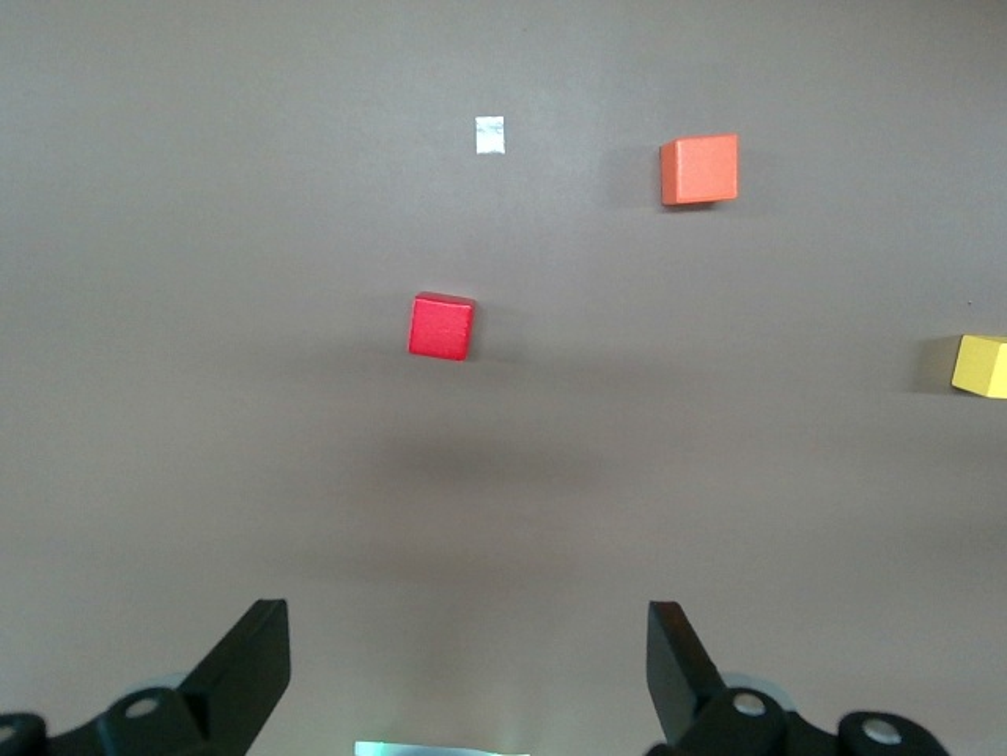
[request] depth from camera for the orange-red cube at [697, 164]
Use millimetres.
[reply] around 485 millimetres
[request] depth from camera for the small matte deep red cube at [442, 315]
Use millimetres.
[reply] around 513 millimetres
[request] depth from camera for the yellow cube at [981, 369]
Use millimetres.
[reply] around 550 millimetres
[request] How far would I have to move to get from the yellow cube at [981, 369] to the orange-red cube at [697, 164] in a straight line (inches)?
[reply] around 13.0 inches
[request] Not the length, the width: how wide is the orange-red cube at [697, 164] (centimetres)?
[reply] around 6.0 centimetres
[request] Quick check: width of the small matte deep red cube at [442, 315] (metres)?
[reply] around 0.051 metres
